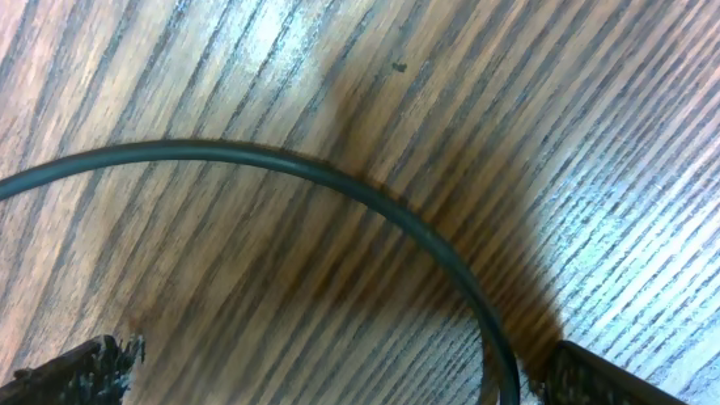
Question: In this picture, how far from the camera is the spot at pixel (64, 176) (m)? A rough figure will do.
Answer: 0.09 m

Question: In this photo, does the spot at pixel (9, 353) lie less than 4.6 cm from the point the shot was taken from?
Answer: No

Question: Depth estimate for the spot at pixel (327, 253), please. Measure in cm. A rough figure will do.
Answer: 9 cm

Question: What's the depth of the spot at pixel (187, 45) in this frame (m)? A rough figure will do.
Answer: 0.08 m

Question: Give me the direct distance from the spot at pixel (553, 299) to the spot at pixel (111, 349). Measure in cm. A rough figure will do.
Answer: 9 cm

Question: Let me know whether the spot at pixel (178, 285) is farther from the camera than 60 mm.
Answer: Yes

